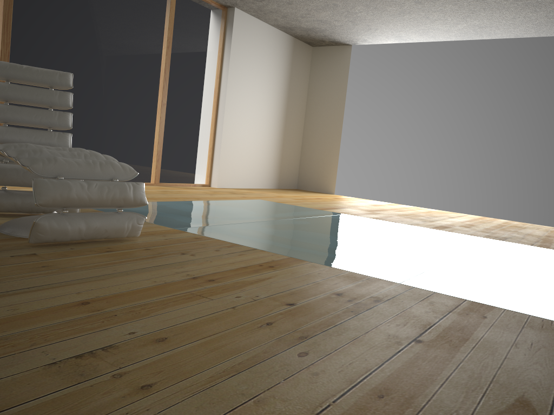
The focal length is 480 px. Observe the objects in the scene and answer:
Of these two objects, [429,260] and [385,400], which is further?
[429,260]

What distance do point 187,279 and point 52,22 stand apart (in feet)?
12.5

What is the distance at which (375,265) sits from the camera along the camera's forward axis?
2.51 metres

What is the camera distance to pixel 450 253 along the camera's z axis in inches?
124

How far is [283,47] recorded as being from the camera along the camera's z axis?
24.5 feet

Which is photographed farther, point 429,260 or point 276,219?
point 276,219

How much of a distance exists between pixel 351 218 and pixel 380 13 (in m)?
2.96

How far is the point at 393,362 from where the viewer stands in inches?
49.9

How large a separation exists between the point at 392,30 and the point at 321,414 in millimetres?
6549

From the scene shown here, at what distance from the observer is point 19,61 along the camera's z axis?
4.36 meters

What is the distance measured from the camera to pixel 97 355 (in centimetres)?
112

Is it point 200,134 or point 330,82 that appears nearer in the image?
point 200,134

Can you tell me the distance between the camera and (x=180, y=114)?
6.08 m

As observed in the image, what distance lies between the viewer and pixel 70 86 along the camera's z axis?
140 inches

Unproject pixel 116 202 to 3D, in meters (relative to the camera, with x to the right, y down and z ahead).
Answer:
(-0.78, 0.05, 2.34)

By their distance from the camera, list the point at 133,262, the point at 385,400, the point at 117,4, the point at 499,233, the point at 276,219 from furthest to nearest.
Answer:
the point at 117,4 → the point at 499,233 → the point at 276,219 → the point at 133,262 → the point at 385,400

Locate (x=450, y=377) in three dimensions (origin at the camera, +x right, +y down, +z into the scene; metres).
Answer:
(0.44, 0.47, 1.21)

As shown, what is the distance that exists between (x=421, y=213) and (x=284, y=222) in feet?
9.37

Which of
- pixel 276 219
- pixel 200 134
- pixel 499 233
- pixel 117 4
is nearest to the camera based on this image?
pixel 276 219

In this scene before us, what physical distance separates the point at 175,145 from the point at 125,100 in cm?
93

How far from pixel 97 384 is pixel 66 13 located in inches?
180

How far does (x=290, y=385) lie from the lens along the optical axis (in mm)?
1073

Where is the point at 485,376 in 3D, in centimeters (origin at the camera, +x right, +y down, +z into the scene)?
(54, 47, 124)
